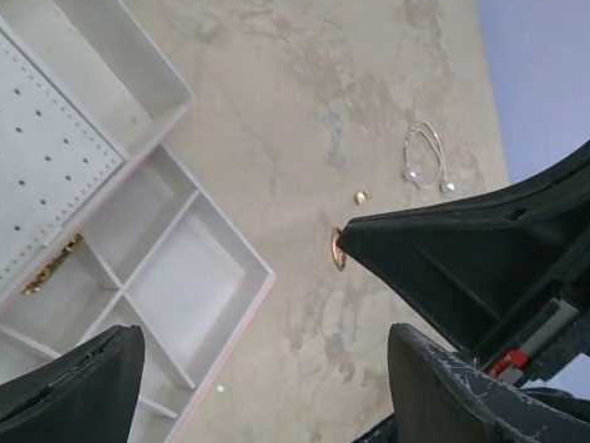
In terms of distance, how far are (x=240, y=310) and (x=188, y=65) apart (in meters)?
0.18

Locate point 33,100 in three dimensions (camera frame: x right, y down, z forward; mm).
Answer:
(-116, -54, 238)

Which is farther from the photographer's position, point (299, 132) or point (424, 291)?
point (299, 132)

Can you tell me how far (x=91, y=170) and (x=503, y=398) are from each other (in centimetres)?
21.5

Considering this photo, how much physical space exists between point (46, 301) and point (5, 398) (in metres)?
0.22

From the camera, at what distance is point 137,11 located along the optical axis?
0.37 metres

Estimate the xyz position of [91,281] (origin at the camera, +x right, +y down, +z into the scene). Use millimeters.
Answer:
(-118, 35, 308)

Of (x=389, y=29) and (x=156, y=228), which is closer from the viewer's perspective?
(x=156, y=228)

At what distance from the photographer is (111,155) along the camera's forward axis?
25.9 centimetres

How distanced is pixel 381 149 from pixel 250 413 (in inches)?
11.37

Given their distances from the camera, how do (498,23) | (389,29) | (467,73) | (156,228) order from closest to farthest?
(156,228), (389,29), (467,73), (498,23)

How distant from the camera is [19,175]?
0.23 metres

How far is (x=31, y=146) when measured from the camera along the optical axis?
0.23m

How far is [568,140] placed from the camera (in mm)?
702

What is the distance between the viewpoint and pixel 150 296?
1.107 feet

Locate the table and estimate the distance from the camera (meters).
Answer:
(303,55), 0.479 meters

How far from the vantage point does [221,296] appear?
37.6cm

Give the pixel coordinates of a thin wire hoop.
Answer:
(424,155)

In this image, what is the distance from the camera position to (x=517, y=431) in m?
0.07
